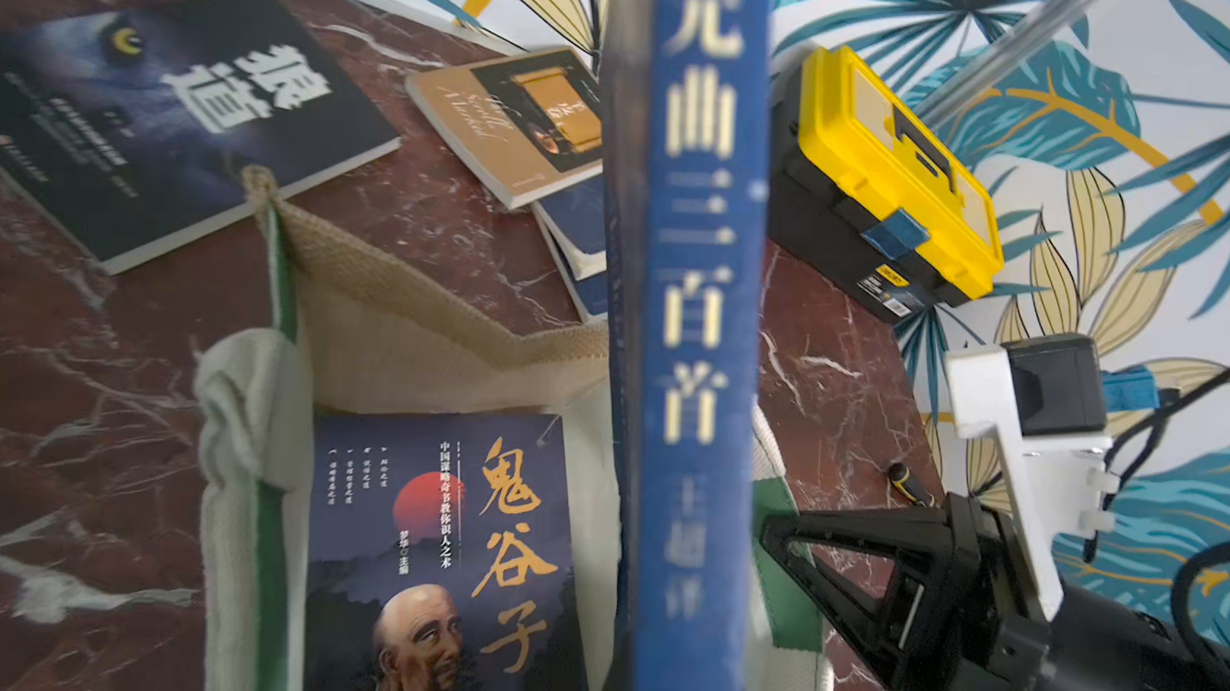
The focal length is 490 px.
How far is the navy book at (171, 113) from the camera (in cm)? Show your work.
Real span: about 15.9 cm
Opposite edges: (125, 10), (222, 225)
Apparent span = sqrt((222 - 125)^2 + (225 - 10)^2) = 236 px
Distance from the camera = focal length * real span / apparent span = 490 * 15.9 / 236 = 33.0 cm
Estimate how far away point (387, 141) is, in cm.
40.8
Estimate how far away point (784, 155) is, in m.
0.577
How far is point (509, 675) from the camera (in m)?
0.276
